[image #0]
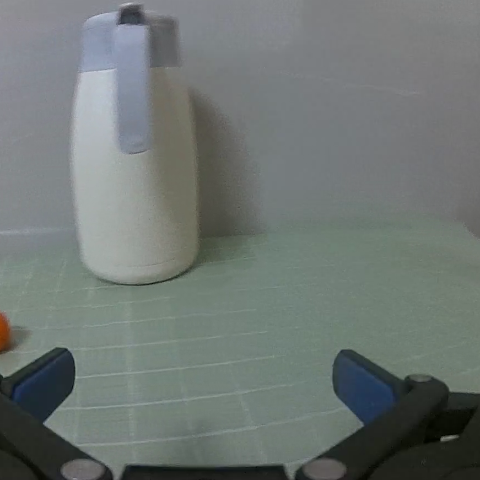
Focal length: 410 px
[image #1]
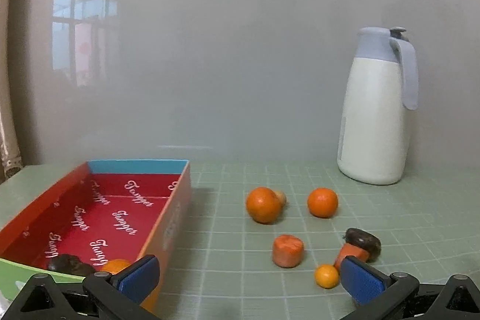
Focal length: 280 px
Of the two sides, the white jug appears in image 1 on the right.
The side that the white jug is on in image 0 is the left.
